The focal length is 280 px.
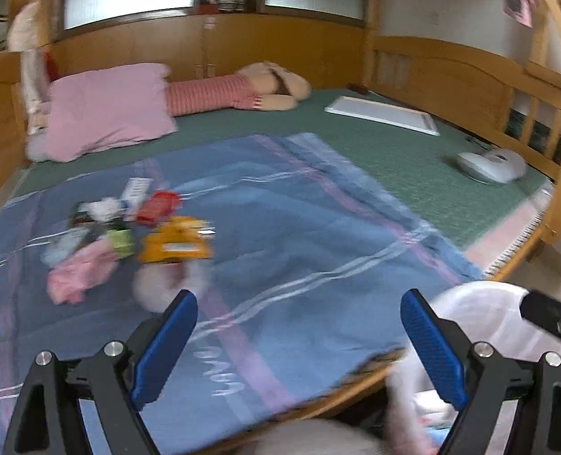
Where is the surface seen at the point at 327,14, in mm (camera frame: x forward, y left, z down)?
(1342, -272, -1331)

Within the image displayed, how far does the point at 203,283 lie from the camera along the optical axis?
1.170 ft

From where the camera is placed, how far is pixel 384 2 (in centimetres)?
129.1

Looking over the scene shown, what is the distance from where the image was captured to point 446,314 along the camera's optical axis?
0.275m

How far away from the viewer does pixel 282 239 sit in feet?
1.463

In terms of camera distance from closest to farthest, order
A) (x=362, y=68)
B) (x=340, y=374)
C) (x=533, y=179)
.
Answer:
(x=340, y=374) < (x=533, y=179) < (x=362, y=68)

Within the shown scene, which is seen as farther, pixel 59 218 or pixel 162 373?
pixel 59 218

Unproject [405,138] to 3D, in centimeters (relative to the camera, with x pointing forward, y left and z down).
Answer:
(91.3, -45.9, -32.7)

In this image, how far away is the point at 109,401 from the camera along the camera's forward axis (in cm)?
5.2

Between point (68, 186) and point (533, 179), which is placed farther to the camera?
point (533, 179)

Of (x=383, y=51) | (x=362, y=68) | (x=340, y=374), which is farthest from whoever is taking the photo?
(x=362, y=68)

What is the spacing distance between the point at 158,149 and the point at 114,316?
0.580m

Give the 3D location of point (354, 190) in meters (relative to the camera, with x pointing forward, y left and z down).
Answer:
(0.578, -0.159, -0.079)

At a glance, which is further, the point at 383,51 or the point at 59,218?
the point at 383,51

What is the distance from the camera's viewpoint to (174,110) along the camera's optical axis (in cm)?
99.0

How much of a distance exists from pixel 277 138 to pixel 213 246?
1.602 ft

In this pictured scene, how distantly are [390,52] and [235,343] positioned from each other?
1.778 m

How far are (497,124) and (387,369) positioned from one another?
1248mm

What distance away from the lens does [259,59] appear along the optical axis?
4.429ft

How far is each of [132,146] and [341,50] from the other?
4.675 ft

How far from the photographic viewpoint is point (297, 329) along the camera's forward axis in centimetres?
31.2

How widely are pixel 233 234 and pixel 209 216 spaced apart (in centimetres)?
6.8

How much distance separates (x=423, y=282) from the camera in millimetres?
373
